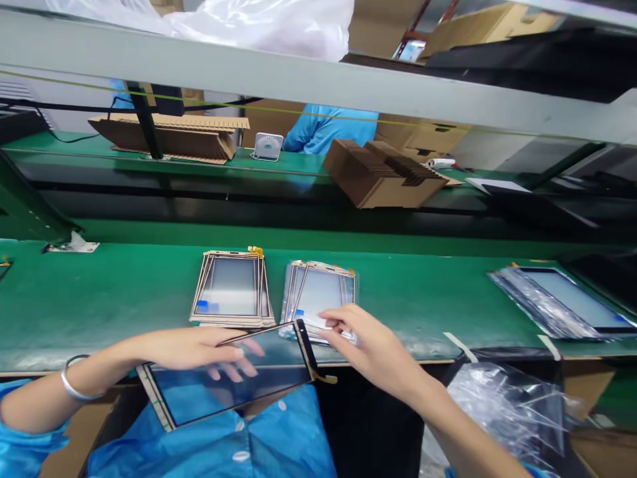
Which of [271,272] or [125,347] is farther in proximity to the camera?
[271,272]

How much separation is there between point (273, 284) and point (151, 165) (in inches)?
40.14

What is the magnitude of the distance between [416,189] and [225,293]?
83.8cm

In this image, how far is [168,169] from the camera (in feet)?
3.04

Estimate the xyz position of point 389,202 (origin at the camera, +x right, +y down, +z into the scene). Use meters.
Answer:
(0.257, -0.186, 0.923)

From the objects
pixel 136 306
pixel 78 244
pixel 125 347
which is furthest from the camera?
pixel 78 244

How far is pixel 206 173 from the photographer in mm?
1057

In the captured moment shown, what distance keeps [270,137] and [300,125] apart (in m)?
0.41

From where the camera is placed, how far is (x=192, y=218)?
1.10 metres

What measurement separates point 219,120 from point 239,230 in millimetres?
728

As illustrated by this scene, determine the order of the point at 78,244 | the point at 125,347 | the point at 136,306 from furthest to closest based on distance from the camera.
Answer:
the point at 78,244 > the point at 136,306 > the point at 125,347

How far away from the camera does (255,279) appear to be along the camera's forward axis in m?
0.44

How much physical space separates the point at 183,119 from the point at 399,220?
1284 millimetres

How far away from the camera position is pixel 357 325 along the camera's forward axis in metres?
0.24

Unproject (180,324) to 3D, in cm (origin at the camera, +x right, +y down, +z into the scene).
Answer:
(-24.6, 20.8, 33.0)

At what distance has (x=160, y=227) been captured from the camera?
560 millimetres

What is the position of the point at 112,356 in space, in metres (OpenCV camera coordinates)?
(-0.201, 0.157, 0.163)

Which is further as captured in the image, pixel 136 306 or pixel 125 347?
pixel 136 306

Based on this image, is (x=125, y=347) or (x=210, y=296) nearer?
(x=125, y=347)

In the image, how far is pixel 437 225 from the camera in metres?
1.48

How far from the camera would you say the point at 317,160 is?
1441 millimetres

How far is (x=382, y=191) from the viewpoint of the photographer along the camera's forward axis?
2.801 ft

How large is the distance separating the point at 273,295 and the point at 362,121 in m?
1.39
